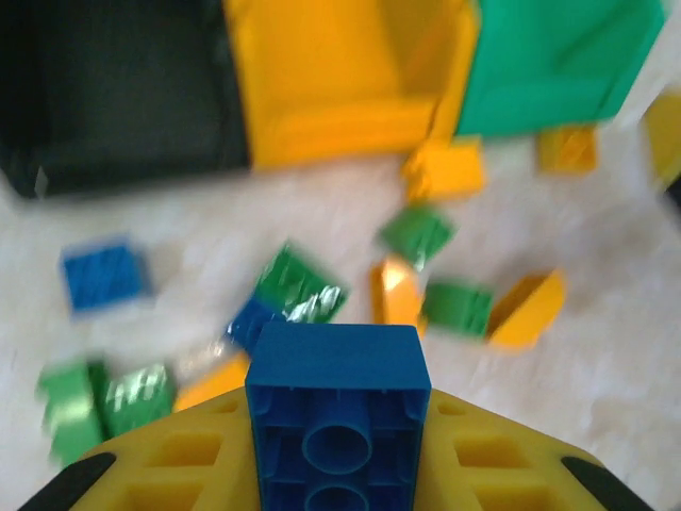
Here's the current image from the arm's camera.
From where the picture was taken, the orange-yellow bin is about 28 cm away.
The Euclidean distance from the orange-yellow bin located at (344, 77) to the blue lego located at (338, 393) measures 25 cm.
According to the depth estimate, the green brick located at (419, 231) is 24 cm from the camera.
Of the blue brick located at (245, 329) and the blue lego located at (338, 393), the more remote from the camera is the blue brick.
